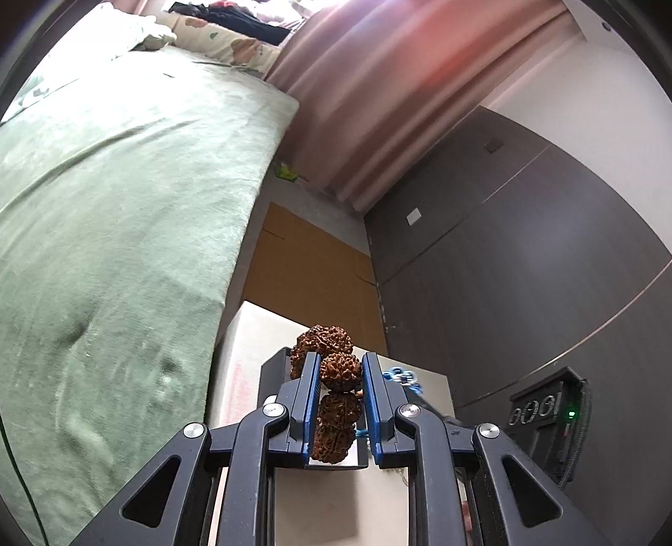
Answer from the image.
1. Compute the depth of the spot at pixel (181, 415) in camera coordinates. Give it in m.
Approximately 0.187 m.
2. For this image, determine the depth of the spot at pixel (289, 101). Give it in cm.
Approximately 111.7 cm.
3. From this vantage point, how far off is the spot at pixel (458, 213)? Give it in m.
Approximately 1.123 m.
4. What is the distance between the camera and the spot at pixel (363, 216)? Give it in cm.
Approximately 187.4 cm.
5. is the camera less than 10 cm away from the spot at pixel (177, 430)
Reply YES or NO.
NO.
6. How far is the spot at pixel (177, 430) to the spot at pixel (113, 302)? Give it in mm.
Approximately 145 mm.
